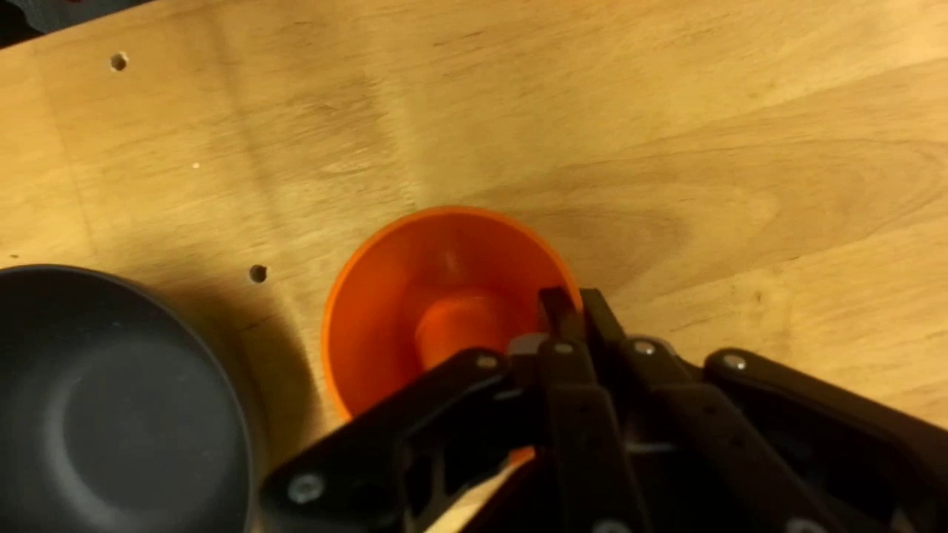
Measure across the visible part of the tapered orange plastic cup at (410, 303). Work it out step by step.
Physical size ≈ 7.3 cm
Endpoints: (322, 341), (547, 244)
Size in the image = √((547 − 322)² + (341 − 244)²) = 245 px
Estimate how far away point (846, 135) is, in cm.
26.8
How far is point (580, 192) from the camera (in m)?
0.274
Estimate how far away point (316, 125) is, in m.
0.280
